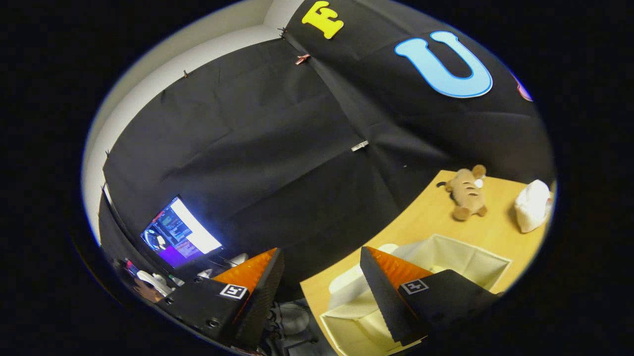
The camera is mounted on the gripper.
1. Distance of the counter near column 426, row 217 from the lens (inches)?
17.0
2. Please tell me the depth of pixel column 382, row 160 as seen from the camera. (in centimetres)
83.2
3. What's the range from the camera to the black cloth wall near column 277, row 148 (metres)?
0.747
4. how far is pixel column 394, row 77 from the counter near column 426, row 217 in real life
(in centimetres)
63.2
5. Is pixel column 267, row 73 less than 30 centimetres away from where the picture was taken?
no
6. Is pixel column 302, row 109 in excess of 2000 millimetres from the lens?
no
